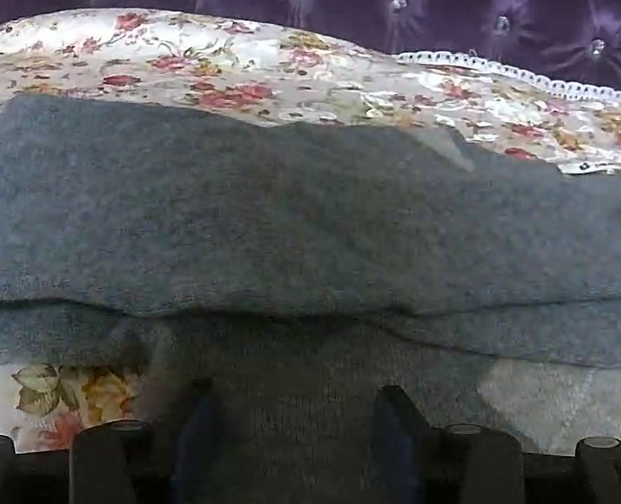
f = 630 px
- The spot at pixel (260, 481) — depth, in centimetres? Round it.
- Somewhere near 13 centimetres.
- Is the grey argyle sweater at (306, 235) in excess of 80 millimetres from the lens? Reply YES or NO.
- YES.
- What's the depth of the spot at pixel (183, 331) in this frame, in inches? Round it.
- 6 inches or so.
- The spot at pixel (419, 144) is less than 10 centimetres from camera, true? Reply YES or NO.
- NO.
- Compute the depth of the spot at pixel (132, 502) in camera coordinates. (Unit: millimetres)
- I'd estimate 78 millimetres.
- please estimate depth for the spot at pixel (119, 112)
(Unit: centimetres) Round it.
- 22 centimetres from the camera.
